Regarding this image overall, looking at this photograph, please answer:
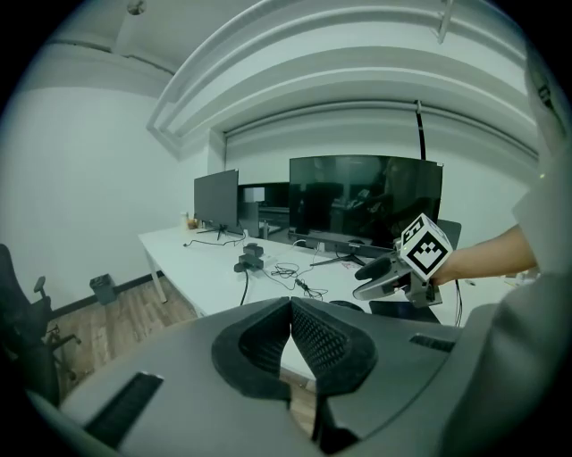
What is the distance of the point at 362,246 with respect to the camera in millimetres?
515

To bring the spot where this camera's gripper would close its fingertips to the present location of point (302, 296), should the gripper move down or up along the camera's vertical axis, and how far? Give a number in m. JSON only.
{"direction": "down", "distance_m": 0.157}

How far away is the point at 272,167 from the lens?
1088mm

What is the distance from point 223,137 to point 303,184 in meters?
1.313

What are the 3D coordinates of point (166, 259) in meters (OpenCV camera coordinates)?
(-0.628, 0.154, 0.553)

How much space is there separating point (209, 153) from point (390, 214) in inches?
61.75

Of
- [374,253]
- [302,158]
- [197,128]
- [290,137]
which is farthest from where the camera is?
[197,128]

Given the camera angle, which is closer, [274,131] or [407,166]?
[407,166]

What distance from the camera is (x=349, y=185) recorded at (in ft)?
1.589

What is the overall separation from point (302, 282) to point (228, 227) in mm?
835

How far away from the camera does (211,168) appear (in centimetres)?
121.9

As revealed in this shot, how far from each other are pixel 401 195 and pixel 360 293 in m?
0.407

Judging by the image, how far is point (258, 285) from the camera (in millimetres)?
443

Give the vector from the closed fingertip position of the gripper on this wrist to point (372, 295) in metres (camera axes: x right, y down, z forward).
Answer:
(0.152, 0.073, 0.107)

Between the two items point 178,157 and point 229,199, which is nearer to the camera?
point 229,199

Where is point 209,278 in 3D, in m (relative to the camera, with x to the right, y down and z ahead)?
(-0.298, 0.185, 0.456)

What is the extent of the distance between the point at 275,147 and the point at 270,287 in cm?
107.8

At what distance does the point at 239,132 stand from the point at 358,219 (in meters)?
1.414

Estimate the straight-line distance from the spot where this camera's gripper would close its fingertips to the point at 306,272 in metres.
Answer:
0.445

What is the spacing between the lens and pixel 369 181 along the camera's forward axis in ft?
1.466

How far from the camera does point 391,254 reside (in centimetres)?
25.8

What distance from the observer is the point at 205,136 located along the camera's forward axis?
3.754 ft

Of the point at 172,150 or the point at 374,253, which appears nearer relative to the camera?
the point at 374,253

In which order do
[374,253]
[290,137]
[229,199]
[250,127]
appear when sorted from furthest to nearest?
[250,127], [290,137], [229,199], [374,253]

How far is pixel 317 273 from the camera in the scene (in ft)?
1.729

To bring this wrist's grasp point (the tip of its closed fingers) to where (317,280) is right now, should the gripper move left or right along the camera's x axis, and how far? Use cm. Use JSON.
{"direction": "right", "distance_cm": 10.2}

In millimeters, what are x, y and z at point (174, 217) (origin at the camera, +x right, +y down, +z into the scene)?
(-1630, -178, 1609)
